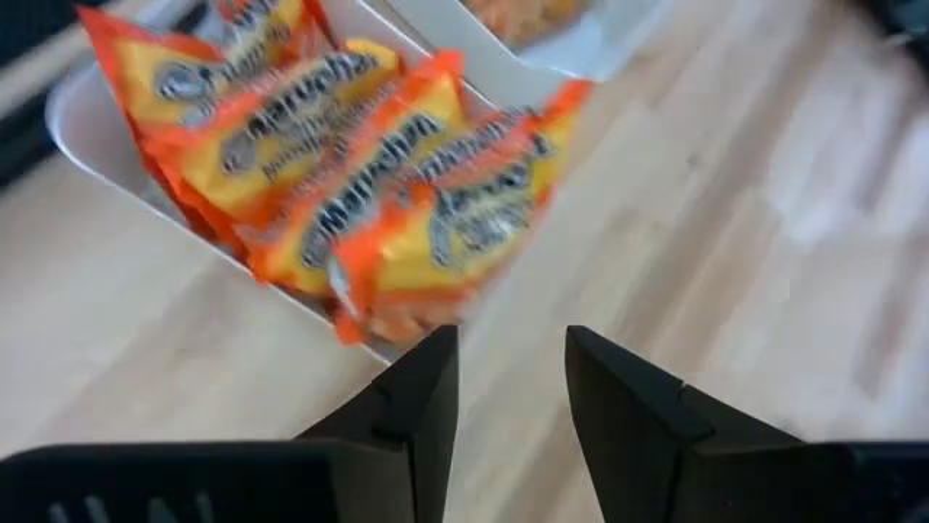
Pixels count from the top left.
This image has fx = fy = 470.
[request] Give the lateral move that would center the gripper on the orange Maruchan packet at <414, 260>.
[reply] 3.0 centimeters left to line up with the orange Maruchan packet at <414, 260>.
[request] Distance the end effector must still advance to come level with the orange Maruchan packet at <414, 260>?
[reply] 6.1 centimeters from the fingertips.
